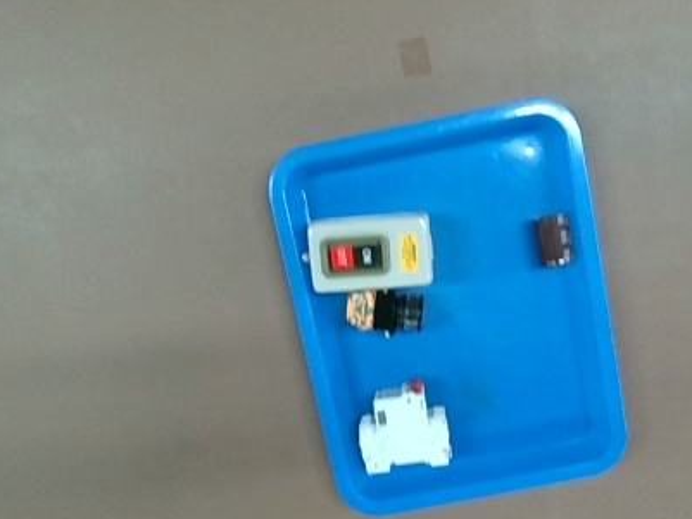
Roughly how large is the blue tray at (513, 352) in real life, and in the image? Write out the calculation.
Physical size ≈ 33.0 cm
Opposite edges: (417, 124), (490, 493)
Apparent size = √((490 − 417)² + (493 − 124)²) = 376 px
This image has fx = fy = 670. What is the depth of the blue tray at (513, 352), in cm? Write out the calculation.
Depth = focal length × physical size / apparent size = 670 × 33.0 / 376 = 58.8 cm
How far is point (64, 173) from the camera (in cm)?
58.7
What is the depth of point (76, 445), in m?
0.63
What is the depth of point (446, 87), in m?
0.57
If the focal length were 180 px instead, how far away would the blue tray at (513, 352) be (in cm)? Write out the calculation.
Depth = focal length × physical size / apparent size = 180 × 33.0 / 376 = 15.8 cm
